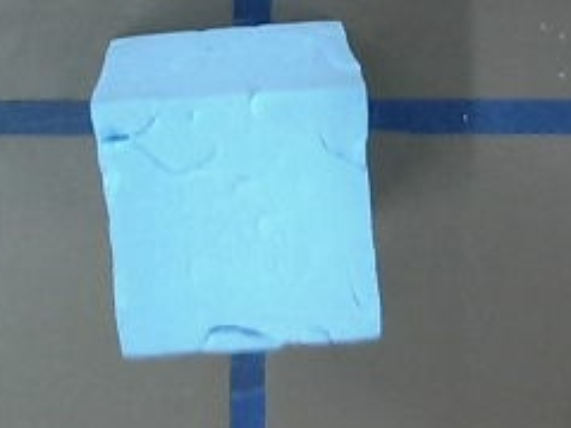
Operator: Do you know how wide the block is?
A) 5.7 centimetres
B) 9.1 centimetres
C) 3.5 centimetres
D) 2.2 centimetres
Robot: A) 5.7 centimetres
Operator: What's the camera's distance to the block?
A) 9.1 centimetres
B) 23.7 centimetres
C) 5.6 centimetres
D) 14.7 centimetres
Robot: B) 23.7 centimetres
